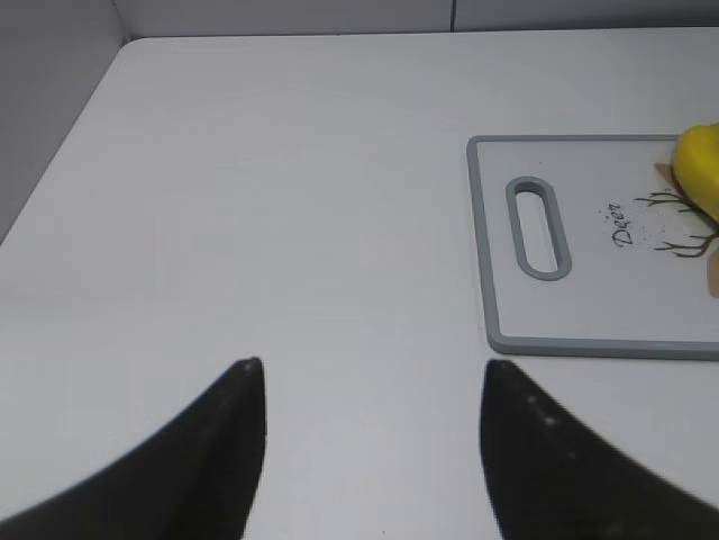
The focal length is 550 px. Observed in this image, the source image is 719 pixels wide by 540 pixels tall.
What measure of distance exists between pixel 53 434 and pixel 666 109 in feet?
1.940

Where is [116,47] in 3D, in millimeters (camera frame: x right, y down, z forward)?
(-293, -243, 660)

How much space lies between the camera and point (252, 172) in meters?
0.517

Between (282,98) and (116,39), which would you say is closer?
(282,98)

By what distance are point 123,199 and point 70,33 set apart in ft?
0.675

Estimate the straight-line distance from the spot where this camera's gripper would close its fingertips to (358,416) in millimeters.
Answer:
250

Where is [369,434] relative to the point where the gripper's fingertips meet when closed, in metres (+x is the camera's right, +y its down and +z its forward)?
(0.002, 0.083, 0.231)

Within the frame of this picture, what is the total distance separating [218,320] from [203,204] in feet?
0.419

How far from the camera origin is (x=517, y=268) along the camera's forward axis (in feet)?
1.392

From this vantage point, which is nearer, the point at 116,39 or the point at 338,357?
the point at 338,357

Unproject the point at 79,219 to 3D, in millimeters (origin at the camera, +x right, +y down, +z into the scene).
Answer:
(-249, -29, 487)

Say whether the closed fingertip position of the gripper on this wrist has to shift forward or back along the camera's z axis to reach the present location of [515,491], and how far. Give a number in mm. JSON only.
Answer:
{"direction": "back", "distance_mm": 23}

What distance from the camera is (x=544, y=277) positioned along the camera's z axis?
0.417 metres

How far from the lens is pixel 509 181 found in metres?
0.486

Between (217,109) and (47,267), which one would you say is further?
(217,109)

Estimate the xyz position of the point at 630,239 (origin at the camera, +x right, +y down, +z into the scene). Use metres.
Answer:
(0.211, -0.011, 0.437)

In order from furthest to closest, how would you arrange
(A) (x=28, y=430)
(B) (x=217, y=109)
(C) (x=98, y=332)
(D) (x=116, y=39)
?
(D) (x=116, y=39)
(B) (x=217, y=109)
(C) (x=98, y=332)
(A) (x=28, y=430)

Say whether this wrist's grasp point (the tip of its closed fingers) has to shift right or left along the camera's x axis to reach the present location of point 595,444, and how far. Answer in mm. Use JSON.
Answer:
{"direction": "right", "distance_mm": 33}

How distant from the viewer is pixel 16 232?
1.577 feet

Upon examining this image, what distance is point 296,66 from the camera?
63.0 cm

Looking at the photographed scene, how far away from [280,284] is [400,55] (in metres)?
0.339

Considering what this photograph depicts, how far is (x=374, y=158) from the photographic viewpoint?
1.712ft

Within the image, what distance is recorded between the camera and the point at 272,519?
322 mm

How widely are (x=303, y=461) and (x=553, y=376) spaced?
173 mm

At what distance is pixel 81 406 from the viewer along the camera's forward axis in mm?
373

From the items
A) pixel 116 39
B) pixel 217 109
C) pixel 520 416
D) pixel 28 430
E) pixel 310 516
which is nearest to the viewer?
pixel 520 416

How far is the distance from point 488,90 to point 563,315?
0.934ft
